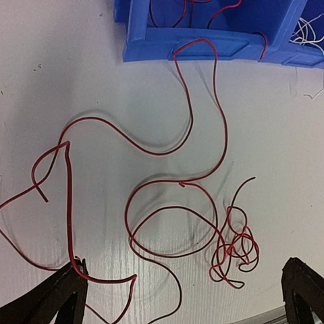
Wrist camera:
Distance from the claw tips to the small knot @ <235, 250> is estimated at 6 inches.
